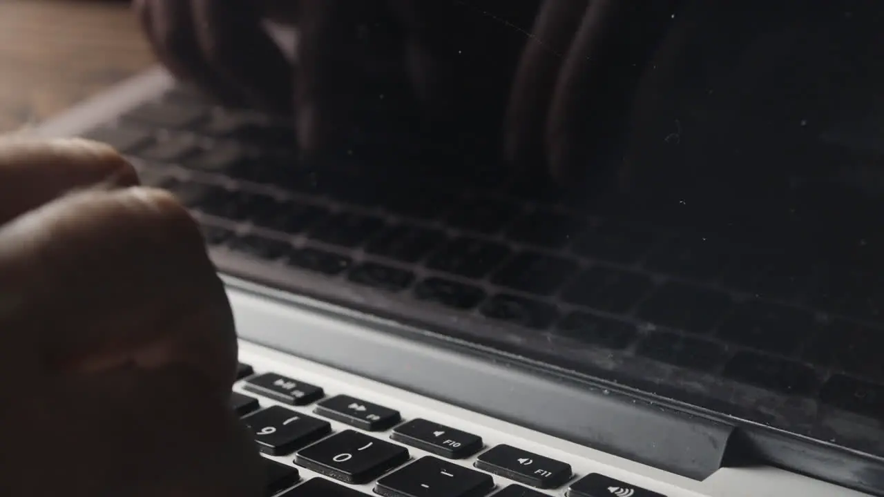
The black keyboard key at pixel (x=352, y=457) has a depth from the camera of 28.2cm.
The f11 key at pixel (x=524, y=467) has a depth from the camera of 27.7cm.
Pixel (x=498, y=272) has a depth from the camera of 32.3cm.
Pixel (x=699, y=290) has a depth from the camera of 29.6cm.
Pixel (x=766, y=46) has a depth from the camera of 27.7cm.
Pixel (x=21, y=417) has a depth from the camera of 22.2cm.
